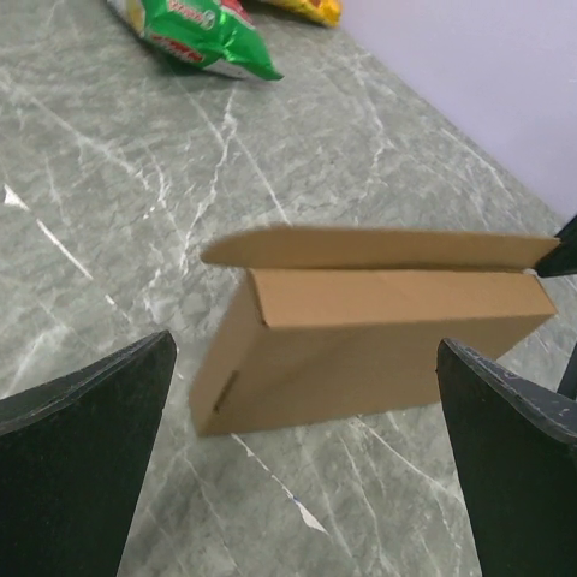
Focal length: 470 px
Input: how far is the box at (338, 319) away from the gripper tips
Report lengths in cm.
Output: ~7.3 cm
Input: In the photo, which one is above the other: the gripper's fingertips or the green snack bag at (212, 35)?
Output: The green snack bag at (212, 35)
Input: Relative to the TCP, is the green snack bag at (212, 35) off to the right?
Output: No
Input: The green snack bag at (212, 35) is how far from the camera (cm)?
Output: ~46.2 cm
